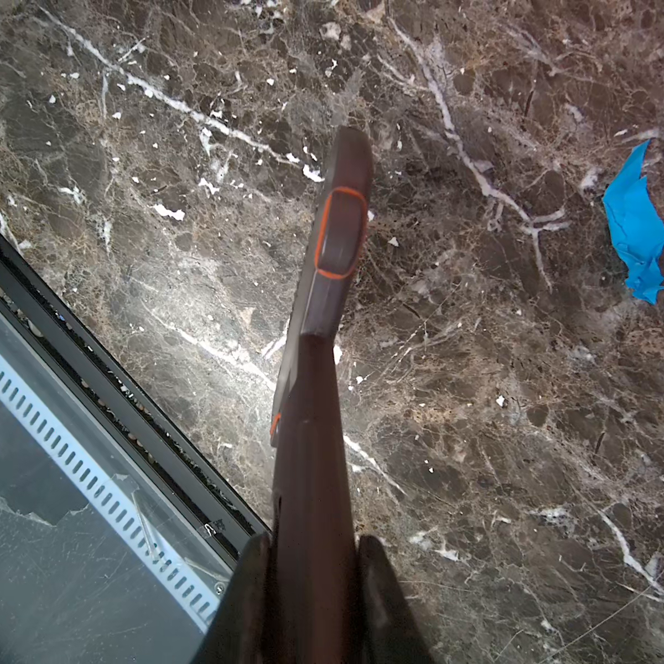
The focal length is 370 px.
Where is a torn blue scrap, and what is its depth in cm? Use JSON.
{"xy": [636, 227], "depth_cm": 26.6}
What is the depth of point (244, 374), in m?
0.344
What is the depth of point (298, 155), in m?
0.313
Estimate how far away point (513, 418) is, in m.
0.304
